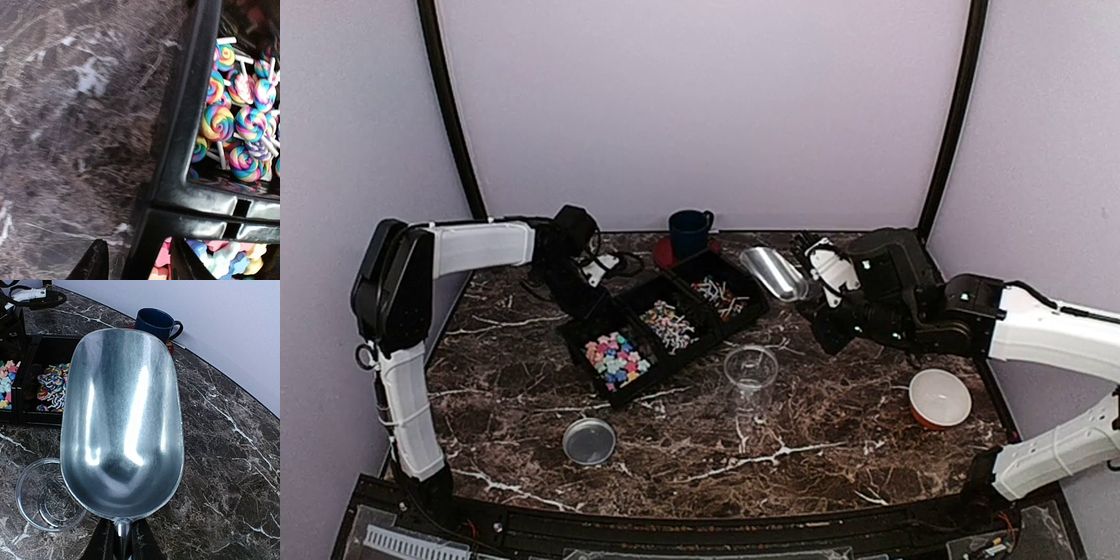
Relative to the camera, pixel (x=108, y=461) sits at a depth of 0.107 m.
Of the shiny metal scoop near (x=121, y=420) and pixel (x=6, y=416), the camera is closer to the shiny metal scoop near (x=121, y=420).
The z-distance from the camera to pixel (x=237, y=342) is 0.457 m.
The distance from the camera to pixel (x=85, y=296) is 0.616 m.
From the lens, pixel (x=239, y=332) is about 0.435 m away.
